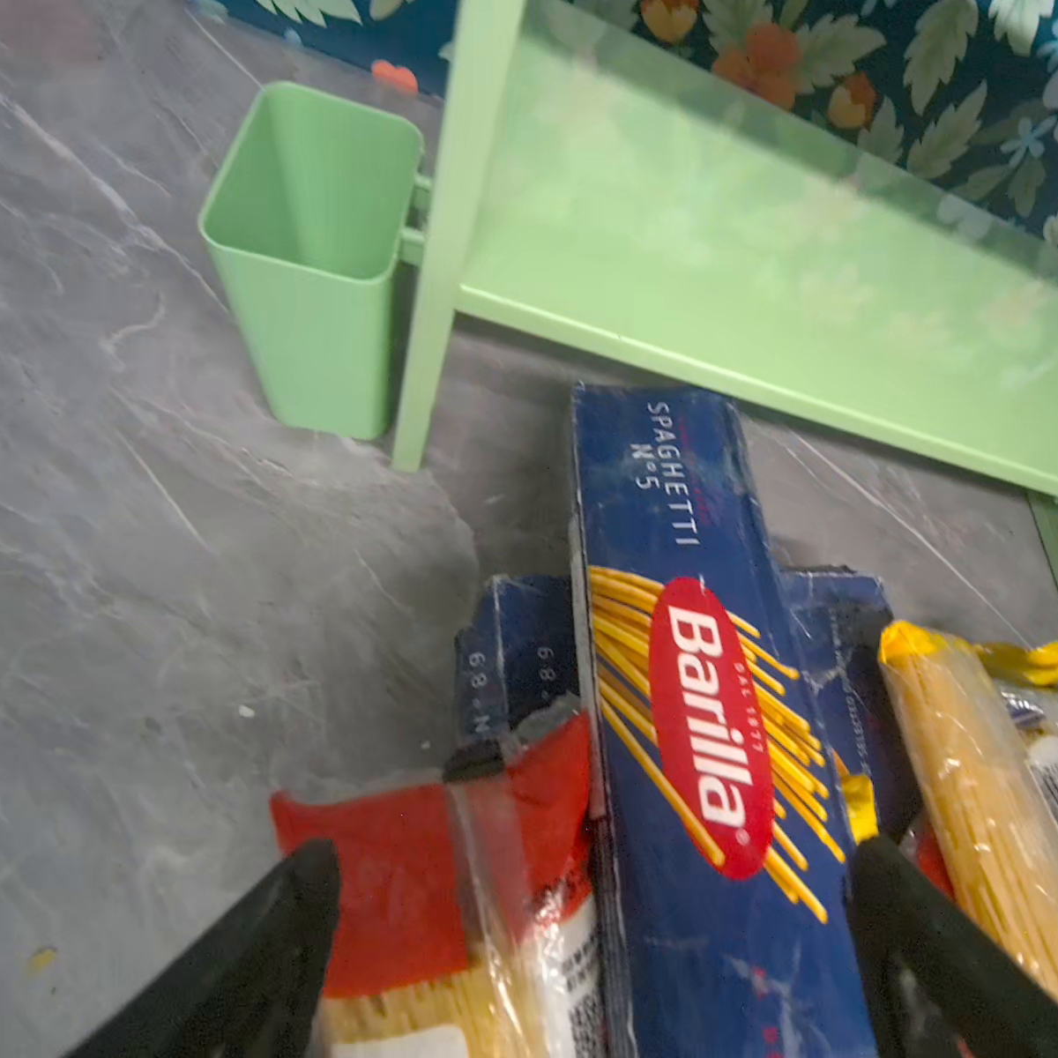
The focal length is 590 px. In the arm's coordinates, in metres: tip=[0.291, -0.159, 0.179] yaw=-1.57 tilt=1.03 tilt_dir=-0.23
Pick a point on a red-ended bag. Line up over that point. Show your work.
Red-ended bag: at (392, 880)
Where the gripper would land: (492, 886)
Offset right in the image ~ -0.024 m
Offset up in the image ~ 0.001 m
Image right, in the arm's axes = (cos(yaw), sin(yaw)) = (cos(-1.57), sin(-1.57)) = (0.001, -1.000)
Image up, in the arm's axes = (-sin(yaw), cos(yaw)) = (1.000, 0.001)
Move = offset right * image right + offset up * image up = -0.024 * (0.001, -1.000) + 0.001 * (1.000, 0.001) = (0.001, 0.024) m
New position = tip + move = (0.291, -0.159) + (0.001, 0.024) = (0.292, -0.135) m
Distance to move = sqrt(0.001**2 + 0.024**2) = 0.024 m
Lined up before the move (within 0.02 m)? 0.024 >= 0.02, so no
